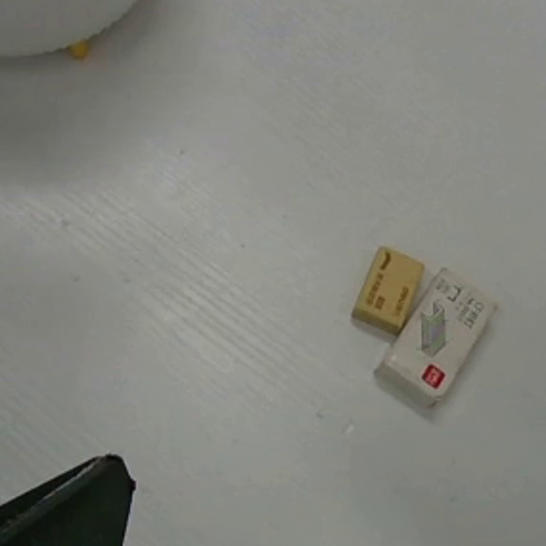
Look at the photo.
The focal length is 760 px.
How wide does the hand have to open to take the small tan eraser block at (389, 288)?
Probably around 2.2 centimeters.
Report the point-to-point distance between the small tan eraser block at (389, 288) and the printed label at (439, 338).
Somewhere around 3.0 centimeters.
What would the small tan eraser block at (389, 288) measure tip to tip?
Estimated 3.5 centimeters.
